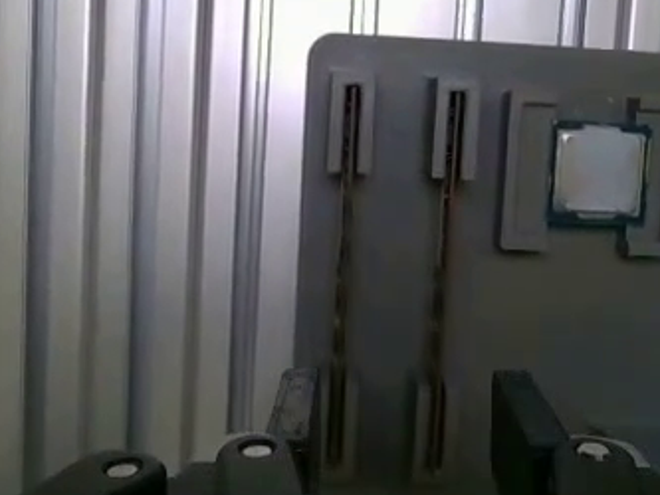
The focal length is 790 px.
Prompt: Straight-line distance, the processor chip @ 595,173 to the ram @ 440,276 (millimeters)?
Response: My estimate is 67mm.

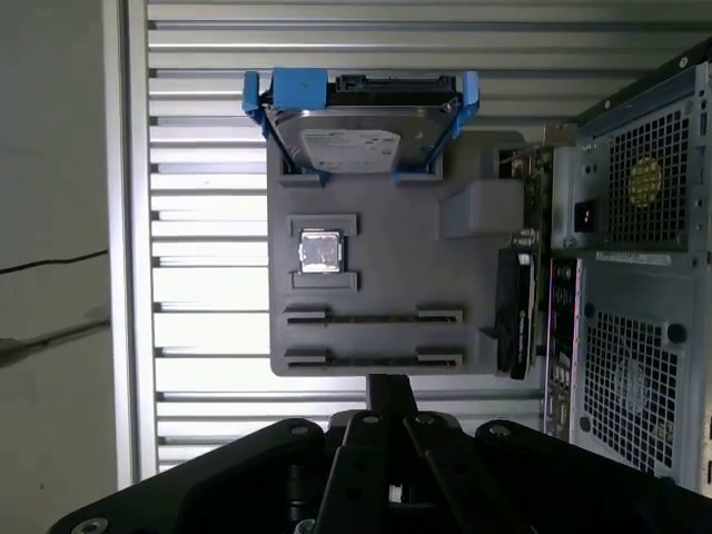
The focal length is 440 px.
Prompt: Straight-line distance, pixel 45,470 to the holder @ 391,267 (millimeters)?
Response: My estimate is 1377mm.

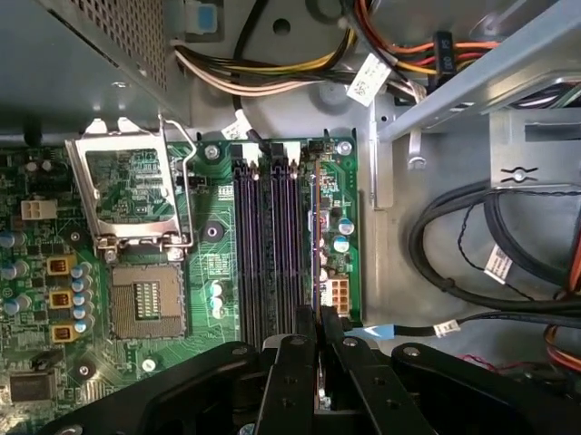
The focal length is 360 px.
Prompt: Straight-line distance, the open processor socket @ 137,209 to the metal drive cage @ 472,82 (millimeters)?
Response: My estimate is 167mm.

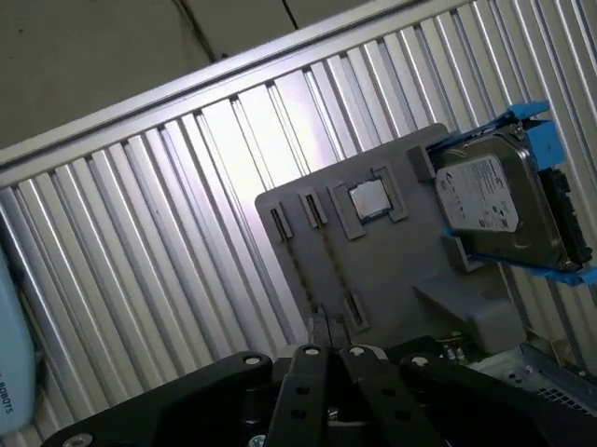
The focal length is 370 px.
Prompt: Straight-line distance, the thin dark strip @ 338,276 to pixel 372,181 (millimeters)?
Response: My estimate is 100mm.

